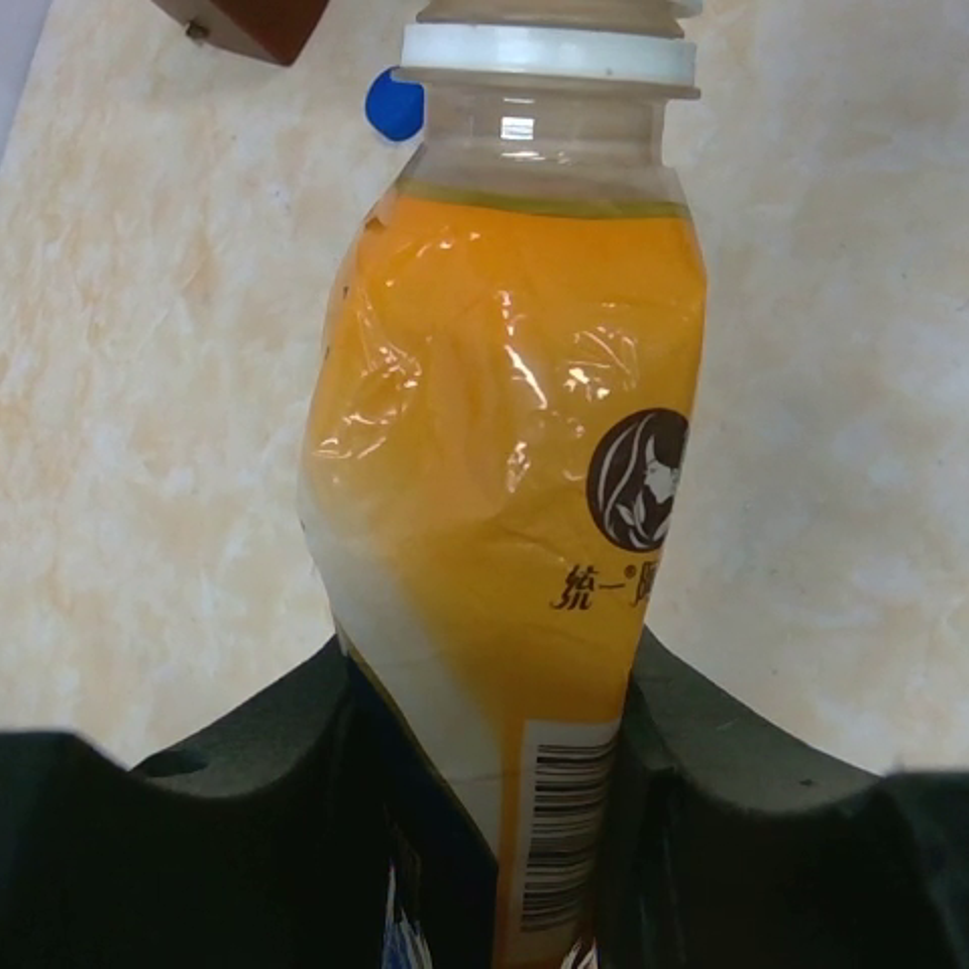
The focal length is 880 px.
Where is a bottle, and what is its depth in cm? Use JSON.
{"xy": [501, 404], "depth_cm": 7.8}
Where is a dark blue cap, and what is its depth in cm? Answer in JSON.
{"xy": [394, 110], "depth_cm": 38.2}
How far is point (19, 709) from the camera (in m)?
0.487
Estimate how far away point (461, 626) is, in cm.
8.2
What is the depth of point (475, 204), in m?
0.083
